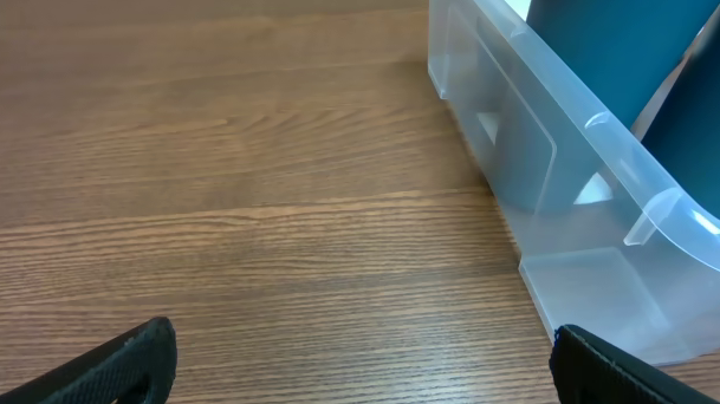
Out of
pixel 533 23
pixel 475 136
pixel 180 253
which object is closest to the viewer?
pixel 533 23

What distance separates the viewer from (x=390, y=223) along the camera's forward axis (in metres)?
0.284

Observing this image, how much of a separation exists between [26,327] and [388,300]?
0.221 metres

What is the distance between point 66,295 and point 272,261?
0.433ft

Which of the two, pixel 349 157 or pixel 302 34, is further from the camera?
pixel 302 34

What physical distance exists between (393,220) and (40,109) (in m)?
0.386

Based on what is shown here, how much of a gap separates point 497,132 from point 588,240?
11.2cm

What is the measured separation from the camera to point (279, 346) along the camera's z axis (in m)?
0.224

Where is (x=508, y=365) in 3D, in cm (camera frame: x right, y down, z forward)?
(8.3, 9.2, 21.2)

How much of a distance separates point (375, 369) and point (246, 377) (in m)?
0.071

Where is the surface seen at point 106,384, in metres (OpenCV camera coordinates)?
(-0.047, 0.034, 0.072)

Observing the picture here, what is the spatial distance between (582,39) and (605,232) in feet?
0.332

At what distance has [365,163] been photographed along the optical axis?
1.082ft

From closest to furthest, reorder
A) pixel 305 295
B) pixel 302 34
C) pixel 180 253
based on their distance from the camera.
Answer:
pixel 305 295, pixel 180 253, pixel 302 34

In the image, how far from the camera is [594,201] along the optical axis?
162 mm

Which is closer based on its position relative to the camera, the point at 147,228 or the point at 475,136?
the point at 147,228

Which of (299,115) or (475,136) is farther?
(299,115)

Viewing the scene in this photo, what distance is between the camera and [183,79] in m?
0.432

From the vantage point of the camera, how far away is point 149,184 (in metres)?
0.317

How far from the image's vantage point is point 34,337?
231mm

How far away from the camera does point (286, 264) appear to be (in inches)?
10.31

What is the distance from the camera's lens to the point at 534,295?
0.239 m

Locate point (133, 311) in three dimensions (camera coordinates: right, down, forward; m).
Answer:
(-0.142, 0.068, 0.241)
